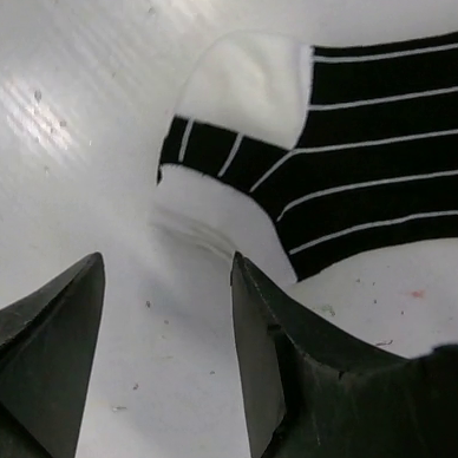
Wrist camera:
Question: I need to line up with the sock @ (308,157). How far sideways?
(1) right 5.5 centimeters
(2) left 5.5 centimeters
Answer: 1

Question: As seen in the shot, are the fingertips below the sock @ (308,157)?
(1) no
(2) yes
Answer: 2

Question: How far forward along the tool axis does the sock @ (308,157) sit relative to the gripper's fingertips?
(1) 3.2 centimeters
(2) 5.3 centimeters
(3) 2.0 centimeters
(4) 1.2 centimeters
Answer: 2

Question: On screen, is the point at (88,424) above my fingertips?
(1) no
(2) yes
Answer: 1

